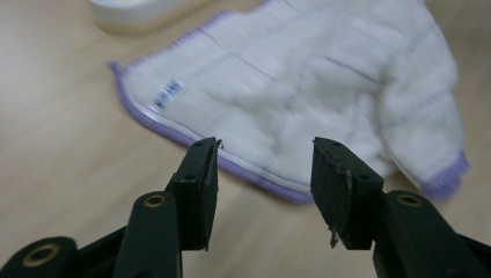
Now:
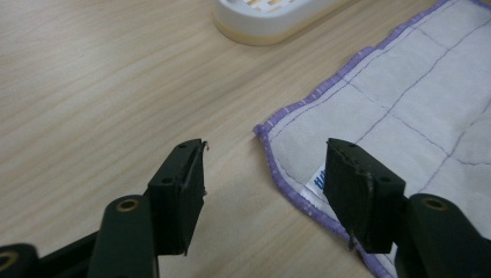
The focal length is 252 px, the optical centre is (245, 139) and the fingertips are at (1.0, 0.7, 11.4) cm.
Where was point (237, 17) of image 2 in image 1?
[105, 11]
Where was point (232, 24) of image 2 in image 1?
[105, 18]
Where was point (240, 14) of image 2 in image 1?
[108, 7]
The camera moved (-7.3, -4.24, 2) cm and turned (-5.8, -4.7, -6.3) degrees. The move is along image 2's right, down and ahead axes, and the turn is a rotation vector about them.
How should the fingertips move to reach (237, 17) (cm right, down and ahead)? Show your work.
Match in image 1: (105, 11)
Lens distortion: small
Corrected for the turn = (105, 11) rotated by (5.8, 4.7, 6.3) degrees = (140, -31)
Shift in x = 140 − 237 = -97 px
Pixels from centre = 140 − 245 = -105 px
Depth = (focal length × move right − pixels from centre × move ahead) ÷ shift = (252 × (-7.3) − (-105) × 2) ÷ (-97) = (-1839.6 − (-210)) ÷ (-97) = -1629.6 ÷ (-97) = 16.8 cm
Right of the camera = (x − centre x) × depth ÷ focal length = (237 − 245) × 16.8 ÷ 252 = -0.5 cm
Down from the camera = (y − centre y) × depth ÷ focal length = (17 − 139) × 16.8 ÷ 252 = -8.1 cm
Offset = (right, down, depth) − fingertips = (-0.5, -8.1, 16.8) − (1.0, 0.7, 11.4) = (-1.5, -8.8, 5.4) cm
Is that point where the fingertips would close? no
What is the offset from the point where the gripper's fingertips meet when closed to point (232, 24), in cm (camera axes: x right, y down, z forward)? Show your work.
Match in image 1: (105, 18)
Lens distortion: small
Corrected for the turn = (105, 18) rotated by (5.8, 4.7, 6.3) degrees = (139, -24)
Shift in x = 139 − 232 = -93 px
Pixels from centre = 139 − 245 = -106 px
Depth = (focal length × move right − pixels from centre × move ahead) ÷ shift = (252 × (-7.3) − (-106) × 2) ÷ (-93) = (-1839.6 − (-212)) ÷ (-93) = -1627.6 ÷ (-93) = 17.5 cm
Right of the camera = (x − centre x) × depth ÷ focal length = (232 − 245) × 17.5 ÷ 252 = -0.9 cm
Down from the camera = (y − centre y) × depth ÷ focal length = (24 − 139) × 17.5 ÷ 252 = -8.0 cm
Offset = (right, down, depth) − fingertips = (-0.9, -8.0, 17.5) − (1.0, 0.7, 11.4) = (-1.9, -8.7, 6.1) cm
Is that point where the fingertips would close? no
